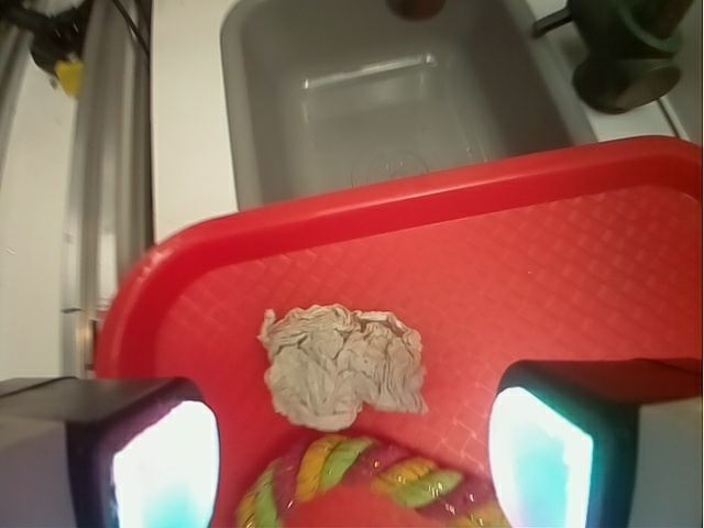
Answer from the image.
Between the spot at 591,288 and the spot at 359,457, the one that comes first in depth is the spot at 359,457.
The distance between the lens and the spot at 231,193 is 18.8cm.
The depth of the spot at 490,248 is 16.0cm.
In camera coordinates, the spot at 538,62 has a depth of 19.5cm.
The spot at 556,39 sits 19.8cm from the camera.
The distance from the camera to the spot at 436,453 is 13.9cm.
